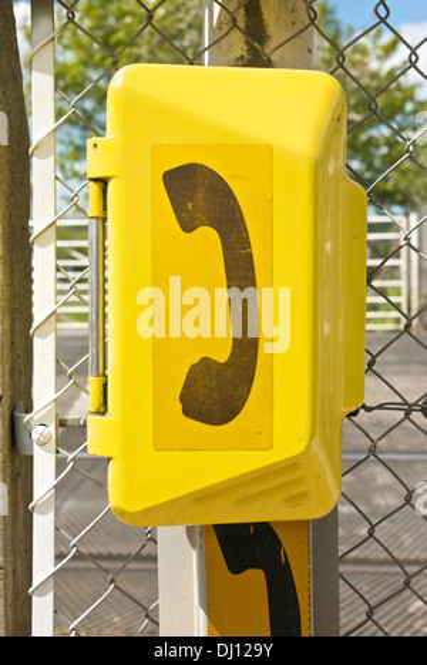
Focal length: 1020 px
The width across the yellow emergency phone box at 228,292 works out to 19.4 cm.
Physically, the yellow emergency phone box at 228,292 is about 34.0 cm in length.
